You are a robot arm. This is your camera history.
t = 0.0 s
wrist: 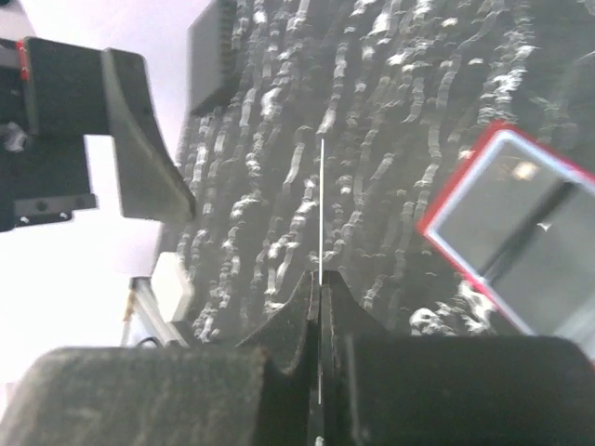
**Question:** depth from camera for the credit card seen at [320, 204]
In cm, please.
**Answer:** 42.9 centimetres

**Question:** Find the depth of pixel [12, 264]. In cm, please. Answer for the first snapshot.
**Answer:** 70.9 centimetres

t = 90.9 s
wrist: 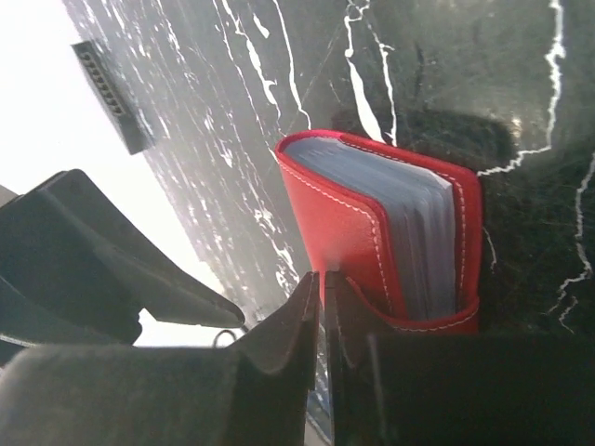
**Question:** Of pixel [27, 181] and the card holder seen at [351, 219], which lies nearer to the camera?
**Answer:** the card holder seen at [351, 219]

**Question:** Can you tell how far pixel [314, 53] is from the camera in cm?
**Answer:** 13.8 centimetres

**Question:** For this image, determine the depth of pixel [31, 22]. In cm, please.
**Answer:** 73.3 centimetres

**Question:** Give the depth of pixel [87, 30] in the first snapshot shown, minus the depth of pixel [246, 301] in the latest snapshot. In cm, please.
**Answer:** 10.0 centimetres

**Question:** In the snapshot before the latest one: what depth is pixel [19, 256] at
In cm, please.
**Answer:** 71.1 centimetres

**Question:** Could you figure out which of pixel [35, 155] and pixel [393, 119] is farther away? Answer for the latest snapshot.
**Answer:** pixel [35, 155]

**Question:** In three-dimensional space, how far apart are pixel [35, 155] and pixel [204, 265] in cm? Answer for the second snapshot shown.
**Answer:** 36.4 centimetres

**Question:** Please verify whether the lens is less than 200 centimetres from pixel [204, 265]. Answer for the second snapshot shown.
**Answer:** yes

